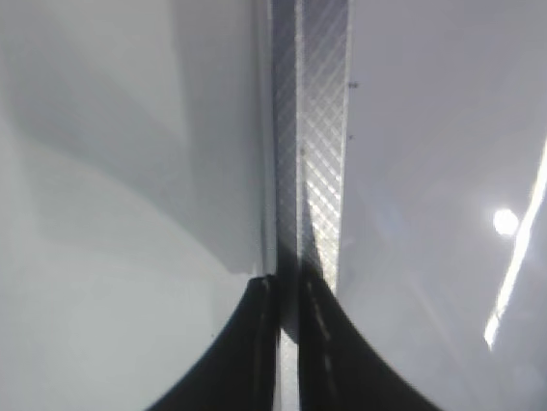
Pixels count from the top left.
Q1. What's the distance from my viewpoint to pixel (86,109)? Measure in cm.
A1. 12.5 centimetres

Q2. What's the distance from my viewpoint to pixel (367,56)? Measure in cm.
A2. 12.6 centimetres

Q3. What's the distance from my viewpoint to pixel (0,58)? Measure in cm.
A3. 11.4 centimetres

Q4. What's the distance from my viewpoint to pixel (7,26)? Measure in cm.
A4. 11.0 centimetres

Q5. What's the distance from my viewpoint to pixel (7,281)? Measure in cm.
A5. 14.9 centimetres

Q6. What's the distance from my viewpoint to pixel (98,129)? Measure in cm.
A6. 12.9 centimetres

